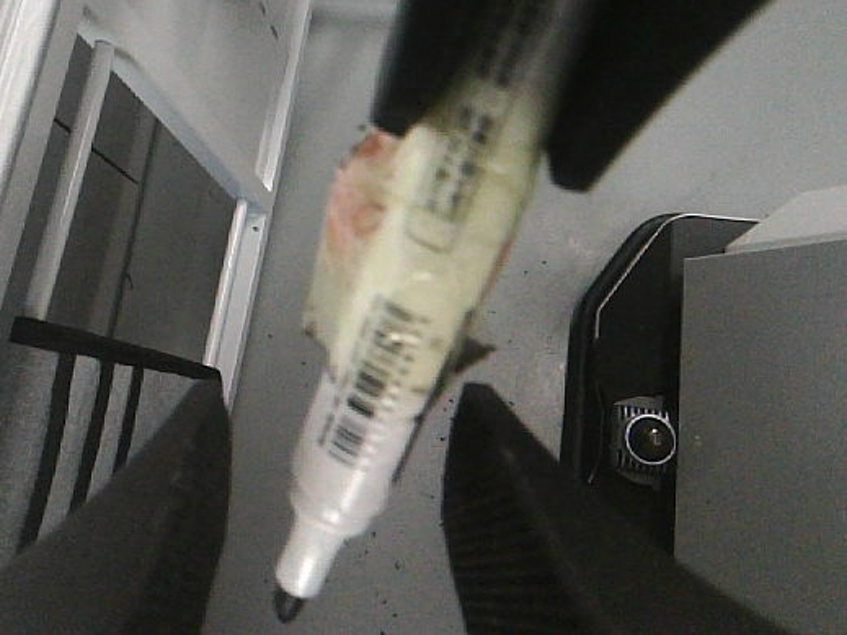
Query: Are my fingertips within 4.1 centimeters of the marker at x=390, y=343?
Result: Yes.
